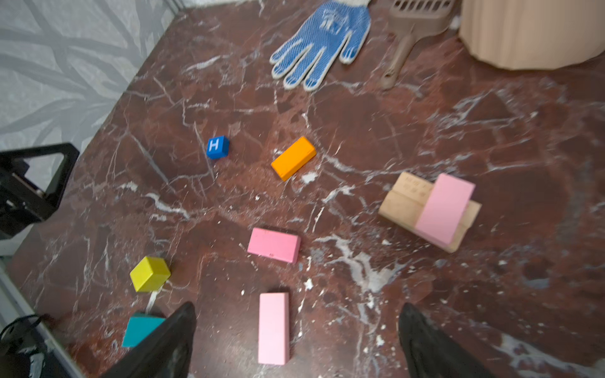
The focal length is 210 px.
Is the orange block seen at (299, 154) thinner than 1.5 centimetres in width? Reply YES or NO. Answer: NO
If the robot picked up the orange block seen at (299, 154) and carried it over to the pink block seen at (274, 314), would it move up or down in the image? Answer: down
